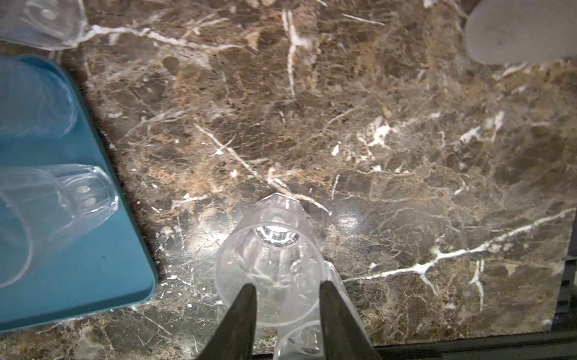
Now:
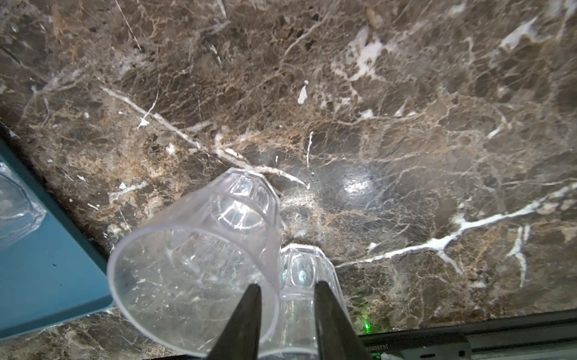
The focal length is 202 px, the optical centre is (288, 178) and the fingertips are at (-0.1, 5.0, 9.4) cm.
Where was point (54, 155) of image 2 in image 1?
[139, 166]
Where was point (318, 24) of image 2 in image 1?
[351, 110]
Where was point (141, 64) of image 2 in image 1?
[229, 114]
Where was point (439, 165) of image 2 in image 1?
[422, 209]
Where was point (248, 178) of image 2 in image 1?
[288, 202]
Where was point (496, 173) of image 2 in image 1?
[460, 219]
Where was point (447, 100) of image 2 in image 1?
[428, 166]
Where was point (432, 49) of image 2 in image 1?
[420, 134]
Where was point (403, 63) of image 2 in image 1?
[402, 140]
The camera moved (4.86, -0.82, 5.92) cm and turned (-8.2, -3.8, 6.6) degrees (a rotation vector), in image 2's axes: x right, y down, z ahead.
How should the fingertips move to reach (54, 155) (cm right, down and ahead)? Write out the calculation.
Match in image 1: (139, 166)
Lens distortion: small
With the camera's turn undone = (139, 166) rotated by (8.2, 3.8, -6.6) degrees = (155, 154)
Shift in x = 155 - 54 = 101 px
Pixels from centre = 155 - 288 = -133 px
Depth = (focal length * move right - pixels from centre * move ahead) / shift = (202 * 4.86 - (-133) * 5.92) / 101 = (981.72 - (-787.36)) / 101 = 1769.08 / 101 = 17.5 cm
Right of the camera = (x - centre x) * depth / focal length = (54 - 288) * 17.5 / 202 = -20.3 cm
Down from the camera = (y - centre y) * depth / focal length = (155 - 178) * 17.5 / 202 = -2.0 cm
From the fingertips = (right, down, depth) - fingertips = (-20.3, -2.0, 17.5) - (-0.1, 5.0, 9.4) = (-20.2, -7.0, 8.1) cm
Is that point where the fingertips would close? no
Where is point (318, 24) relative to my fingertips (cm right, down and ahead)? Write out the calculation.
Match in image 1: (351, 110)
Lens distortion: small
With the camera's turn undone = (351, 110) rotated by (8.2, 3.8, -6.6) degrees = (360, 65)
Shift in x = 360 - 318 = 42 px
Pixels from centre = 360 - 288 = 72 px
Depth = (focal length * move right - pixels from centre * move ahead) / shift = (202 * 4.86 - 72 * 5.92) / 42 = (981.72 - 426.24) / 42 = 555.48 / 42 = 13.2 cm
Right of the camera ~ 1.9 cm
Down from the camera ~ -9.4 cm
From the fingertips = (right, down, depth) - fingertips = (1.9, -9.4, 13.2) - (-0.1, 5.0, 9.4) = (2.0, -14.4, 3.8) cm
Is that point where the fingertips would close? no
